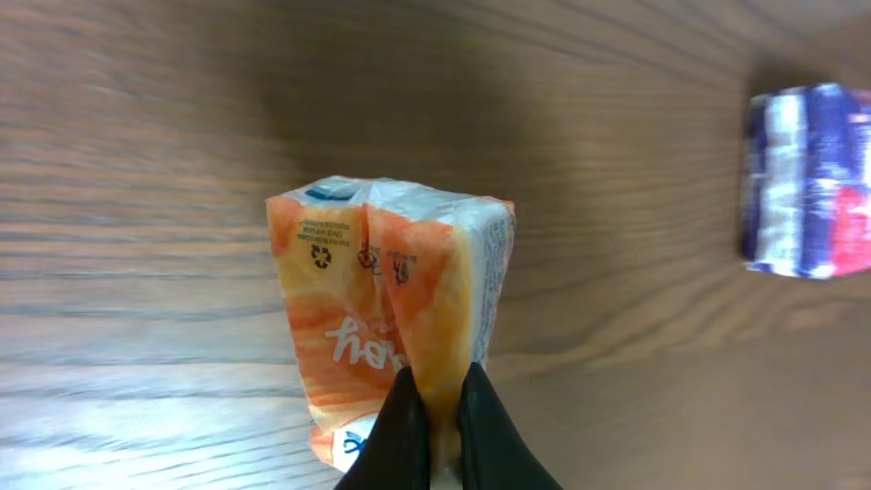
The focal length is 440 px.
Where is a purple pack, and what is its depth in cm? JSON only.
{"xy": [810, 184], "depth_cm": 29.3}
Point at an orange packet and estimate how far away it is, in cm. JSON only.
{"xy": [396, 291], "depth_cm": 8.2}
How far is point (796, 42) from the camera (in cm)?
36.5
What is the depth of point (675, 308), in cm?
31.5
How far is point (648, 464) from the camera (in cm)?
31.1
